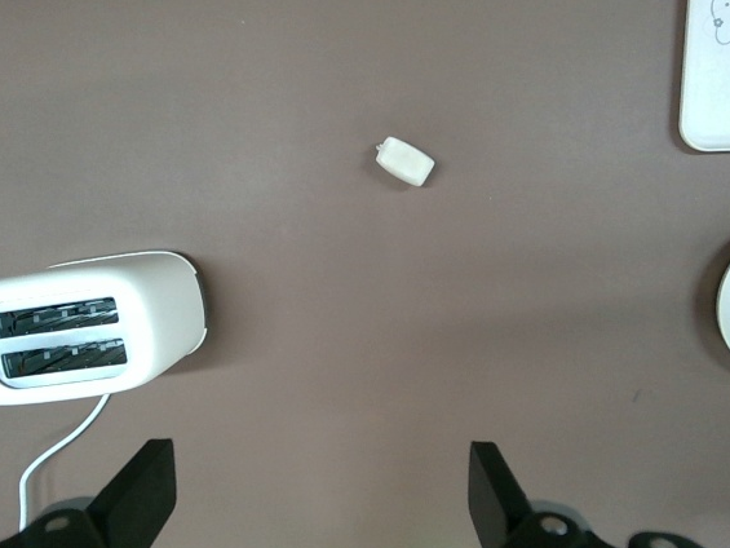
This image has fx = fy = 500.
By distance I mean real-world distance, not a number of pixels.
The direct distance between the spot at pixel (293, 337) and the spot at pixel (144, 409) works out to twenty-three centimetres.
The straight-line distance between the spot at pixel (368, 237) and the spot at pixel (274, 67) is twenty-three centimetres.
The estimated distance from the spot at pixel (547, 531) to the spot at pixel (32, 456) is seventy-eight centimetres.
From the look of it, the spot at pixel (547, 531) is ten centimetres from the camera.
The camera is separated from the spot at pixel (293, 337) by sixty-four centimetres.
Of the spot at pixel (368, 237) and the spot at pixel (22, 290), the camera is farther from the spot at pixel (368, 237).
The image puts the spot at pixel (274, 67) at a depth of sixty centimetres.
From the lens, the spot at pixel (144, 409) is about sixty-six centimetres away.
